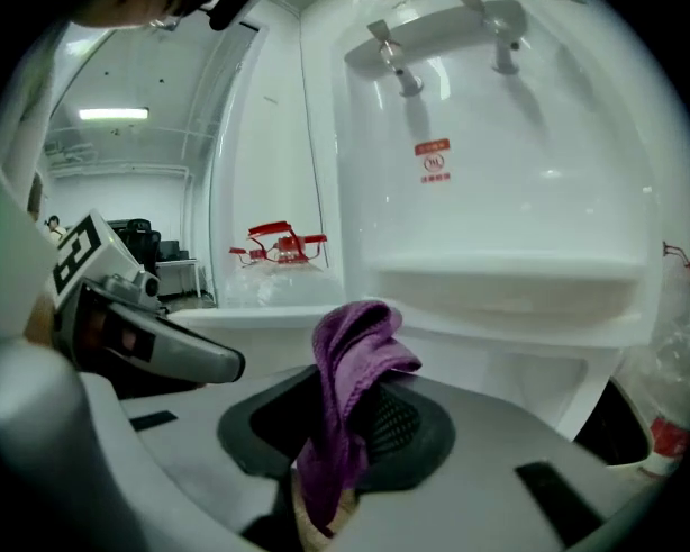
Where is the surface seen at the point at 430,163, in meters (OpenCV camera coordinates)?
(0.080, -0.104, 0.130)

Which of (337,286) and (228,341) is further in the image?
(337,286)

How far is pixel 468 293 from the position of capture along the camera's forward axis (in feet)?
0.295

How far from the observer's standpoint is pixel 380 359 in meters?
0.080

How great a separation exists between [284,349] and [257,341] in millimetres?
43

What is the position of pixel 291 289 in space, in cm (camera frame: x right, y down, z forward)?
(-9.8, 2.5, 30.3)

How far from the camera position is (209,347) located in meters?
0.090

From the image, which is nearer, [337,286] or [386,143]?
[386,143]

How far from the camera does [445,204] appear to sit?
12.8cm

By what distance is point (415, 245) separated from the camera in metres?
0.150

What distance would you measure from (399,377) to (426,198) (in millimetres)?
145

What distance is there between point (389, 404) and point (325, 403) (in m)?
0.043

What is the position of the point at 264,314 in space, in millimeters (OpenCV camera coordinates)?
(-99, 47, 195)

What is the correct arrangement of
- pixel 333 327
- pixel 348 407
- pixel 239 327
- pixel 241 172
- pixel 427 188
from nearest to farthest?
pixel 348 407
pixel 333 327
pixel 427 188
pixel 239 327
pixel 241 172

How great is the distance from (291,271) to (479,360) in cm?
40.2

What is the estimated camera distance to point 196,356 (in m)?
0.083

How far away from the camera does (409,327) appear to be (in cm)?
13.5

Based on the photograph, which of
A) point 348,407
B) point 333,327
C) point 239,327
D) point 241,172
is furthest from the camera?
point 241,172

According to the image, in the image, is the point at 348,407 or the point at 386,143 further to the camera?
the point at 386,143

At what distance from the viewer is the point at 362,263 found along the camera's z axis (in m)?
0.163

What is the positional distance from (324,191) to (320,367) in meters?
0.521

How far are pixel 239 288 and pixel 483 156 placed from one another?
1.370ft

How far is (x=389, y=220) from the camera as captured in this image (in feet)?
0.530
